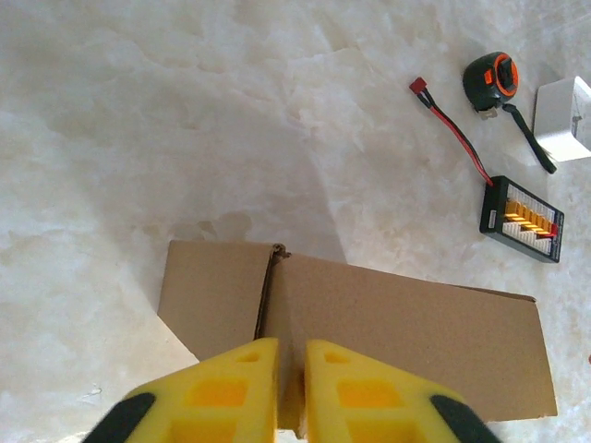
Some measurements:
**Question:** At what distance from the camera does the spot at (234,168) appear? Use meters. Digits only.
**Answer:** 0.265

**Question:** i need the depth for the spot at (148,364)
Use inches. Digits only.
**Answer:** 9.1

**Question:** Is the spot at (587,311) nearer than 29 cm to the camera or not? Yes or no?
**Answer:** no

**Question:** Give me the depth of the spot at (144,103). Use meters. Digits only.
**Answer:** 0.236

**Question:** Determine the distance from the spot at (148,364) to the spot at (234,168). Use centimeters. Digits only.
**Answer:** 14.4

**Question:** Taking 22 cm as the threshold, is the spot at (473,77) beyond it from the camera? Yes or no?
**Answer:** yes

